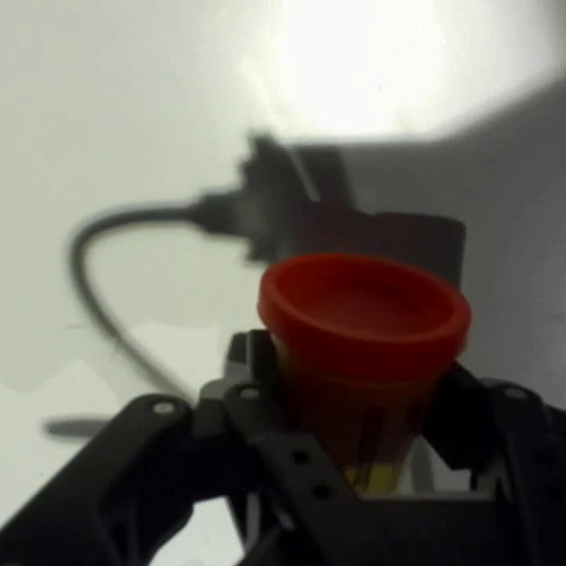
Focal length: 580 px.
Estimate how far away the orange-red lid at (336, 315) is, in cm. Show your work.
Actual size: about 4.8 cm
Opposite edges: (258, 305), (466, 332)
Apparent size = sqrt((466 - 258)^2 + (332 - 305)^2) = 210 px
Depth = focal length * actual size / apparent size = 580 * 4.8 / 210 = 13.3 cm
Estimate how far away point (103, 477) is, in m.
0.097
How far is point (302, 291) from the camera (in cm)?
14.6
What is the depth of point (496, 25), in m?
0.160
